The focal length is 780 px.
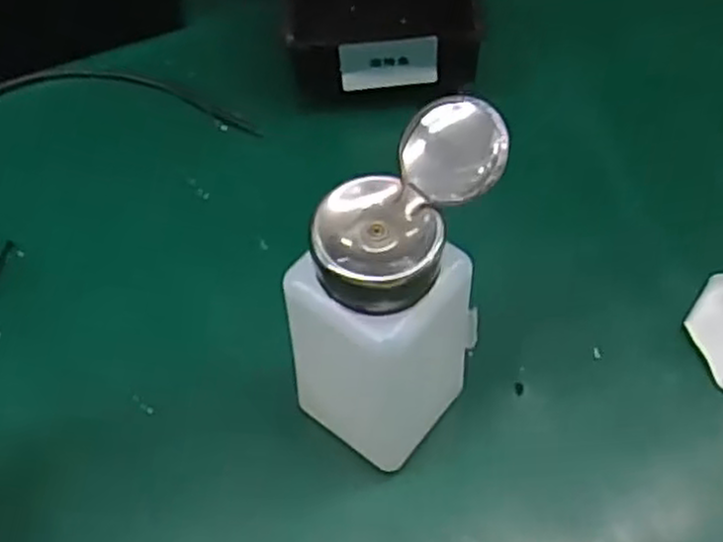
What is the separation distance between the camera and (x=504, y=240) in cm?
36.9

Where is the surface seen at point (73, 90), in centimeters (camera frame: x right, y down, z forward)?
(-15.6, -9.8, 43.2)

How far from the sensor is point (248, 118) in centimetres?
42.2

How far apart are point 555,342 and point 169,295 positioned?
7.18 inches

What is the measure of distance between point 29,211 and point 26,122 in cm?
5.7

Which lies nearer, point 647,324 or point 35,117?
point 647,324

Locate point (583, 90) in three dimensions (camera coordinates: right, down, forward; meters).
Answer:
(0.121, -0.098, 0.419)

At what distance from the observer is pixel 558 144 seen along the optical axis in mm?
393

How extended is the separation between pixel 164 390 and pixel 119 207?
10.4cm

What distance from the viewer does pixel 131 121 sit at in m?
0.425

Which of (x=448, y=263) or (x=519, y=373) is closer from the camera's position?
(x=448, y=263)

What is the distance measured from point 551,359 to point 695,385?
0.205ft

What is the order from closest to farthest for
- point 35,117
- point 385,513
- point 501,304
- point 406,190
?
1. point 406,190
2. point 385,513
3. point 501,304
4. point 35,117

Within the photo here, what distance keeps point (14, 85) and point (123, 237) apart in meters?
0.117

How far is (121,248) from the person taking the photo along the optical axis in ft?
1.273

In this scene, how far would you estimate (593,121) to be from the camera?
0.402 meters

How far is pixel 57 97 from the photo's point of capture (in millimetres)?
429

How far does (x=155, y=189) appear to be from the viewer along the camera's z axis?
1.328ft

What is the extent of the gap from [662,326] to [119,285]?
0.833 ft

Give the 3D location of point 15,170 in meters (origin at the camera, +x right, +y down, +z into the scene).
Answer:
(-0.176, -0.051, 0.407)

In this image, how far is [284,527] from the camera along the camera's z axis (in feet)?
1.053

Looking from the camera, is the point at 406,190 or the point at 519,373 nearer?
the point at 406,190

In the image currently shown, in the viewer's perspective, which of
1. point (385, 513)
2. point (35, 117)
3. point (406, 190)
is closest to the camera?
point (406, 190)
